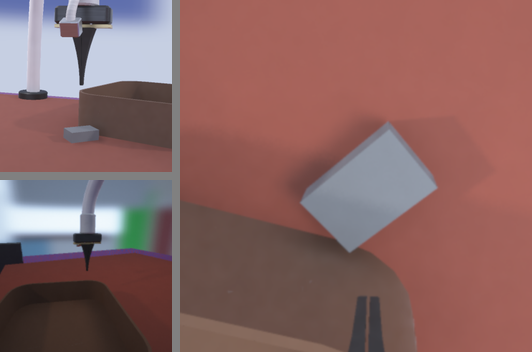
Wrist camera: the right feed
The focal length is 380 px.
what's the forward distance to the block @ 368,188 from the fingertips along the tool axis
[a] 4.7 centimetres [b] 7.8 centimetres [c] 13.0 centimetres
b
